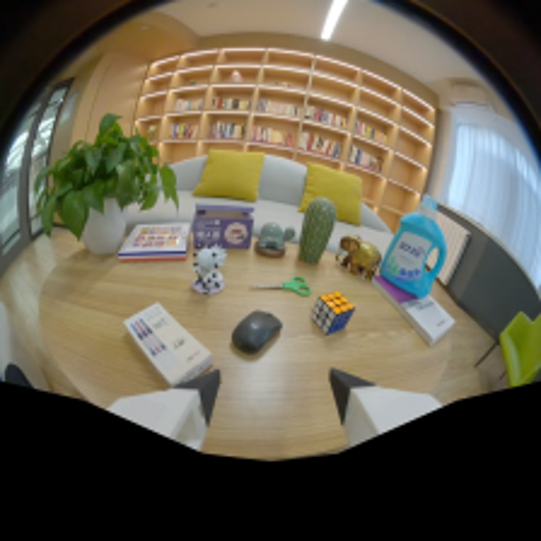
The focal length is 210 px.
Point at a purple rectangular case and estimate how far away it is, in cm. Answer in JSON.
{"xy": [223, 225], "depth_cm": 53.5}
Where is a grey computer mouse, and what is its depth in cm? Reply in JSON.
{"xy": [257, 329], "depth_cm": 31.0}
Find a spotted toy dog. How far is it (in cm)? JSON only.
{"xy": [208, 271], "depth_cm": 37.5}
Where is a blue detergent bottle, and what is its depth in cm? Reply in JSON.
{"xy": [419, 252], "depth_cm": 44.6}
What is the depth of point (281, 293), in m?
0.449
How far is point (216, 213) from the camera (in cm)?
52.7
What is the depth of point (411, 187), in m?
2.215
